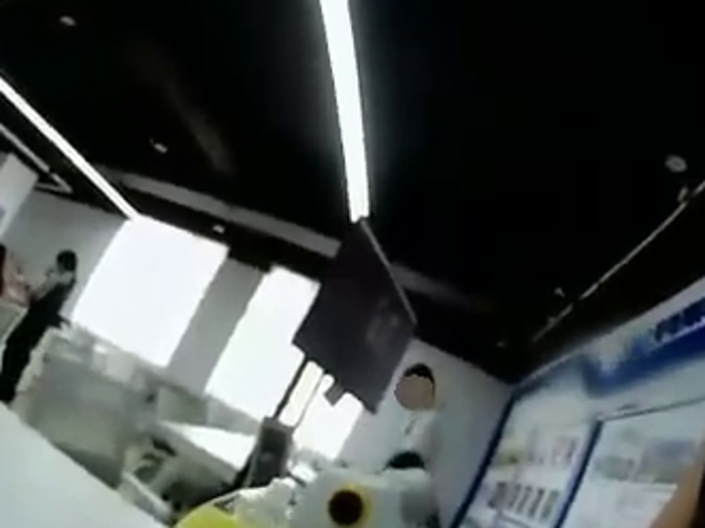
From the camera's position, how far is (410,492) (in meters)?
0.245

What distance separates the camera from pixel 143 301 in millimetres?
5276

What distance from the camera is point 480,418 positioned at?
4545mm

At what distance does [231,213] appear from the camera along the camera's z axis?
4.751m

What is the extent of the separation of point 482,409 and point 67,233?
5.943m

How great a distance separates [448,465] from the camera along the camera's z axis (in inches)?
169.07

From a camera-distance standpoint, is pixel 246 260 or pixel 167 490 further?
pixel 246 260

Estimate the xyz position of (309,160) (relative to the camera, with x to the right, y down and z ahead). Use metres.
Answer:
(-0.323, -0.856, 3.676)

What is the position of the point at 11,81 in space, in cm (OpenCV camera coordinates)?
(-292.3, -187.3, 304.2)

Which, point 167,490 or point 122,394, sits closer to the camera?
point 122,394

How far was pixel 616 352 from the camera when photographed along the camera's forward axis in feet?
8.629

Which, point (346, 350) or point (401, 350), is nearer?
point (346, 350)

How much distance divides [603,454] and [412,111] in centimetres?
225.8

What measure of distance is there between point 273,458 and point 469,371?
3981 millimetres

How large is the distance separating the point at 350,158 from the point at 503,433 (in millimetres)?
3202

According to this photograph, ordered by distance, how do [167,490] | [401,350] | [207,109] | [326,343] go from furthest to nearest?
[207,109]
[167,490]
[401,350]
[326,343]

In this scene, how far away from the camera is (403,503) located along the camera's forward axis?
0.237 metres

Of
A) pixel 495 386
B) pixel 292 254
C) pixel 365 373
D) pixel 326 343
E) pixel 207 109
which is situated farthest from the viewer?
pixel 292 254

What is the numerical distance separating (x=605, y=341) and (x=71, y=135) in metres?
5.471

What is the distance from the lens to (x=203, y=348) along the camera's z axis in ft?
16.709

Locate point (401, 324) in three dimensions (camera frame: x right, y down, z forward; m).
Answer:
(0.158, 0.189, 1.433)

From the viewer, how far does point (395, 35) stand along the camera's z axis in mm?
2201

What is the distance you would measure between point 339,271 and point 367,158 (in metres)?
1.675
